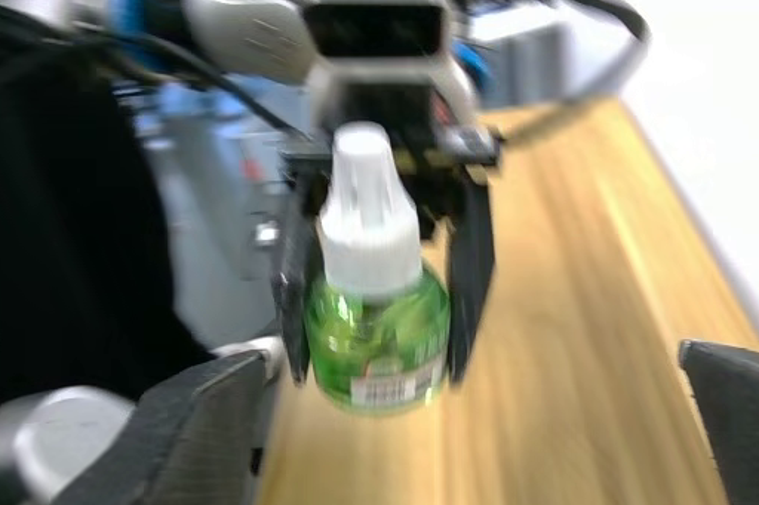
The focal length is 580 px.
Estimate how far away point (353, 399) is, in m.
0.16
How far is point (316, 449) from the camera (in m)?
0.33
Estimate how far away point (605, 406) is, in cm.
31.9
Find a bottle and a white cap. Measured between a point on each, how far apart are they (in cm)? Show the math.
Bottle: at (377, 304), depth ≈ 15.0 cm
White cap: at (371, 239), depth ≈ 13.9 cm
Gap in the image plane ≈ 1.6 cm
Depth gap = 15.0 - 13.9 = 1.1 cm
Straight-line distance = √(gap in the image plane² + depth gap²) = √(1.6² + 1.1²) = 1.9 cm
